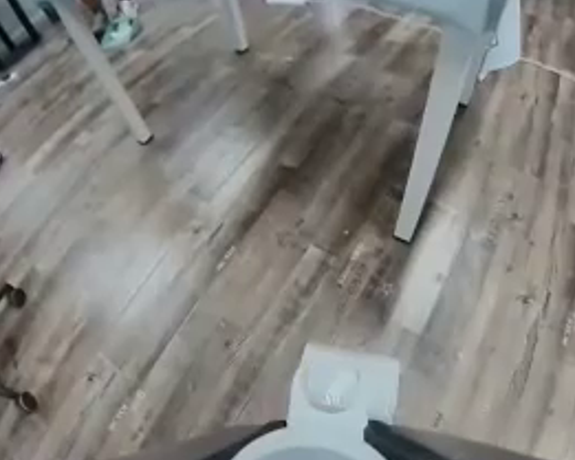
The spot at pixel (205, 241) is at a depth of 1047 mm.
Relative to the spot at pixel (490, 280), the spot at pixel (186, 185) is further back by 354 mm.
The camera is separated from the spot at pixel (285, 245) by 992 mm.
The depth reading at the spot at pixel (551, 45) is 1404 mm.
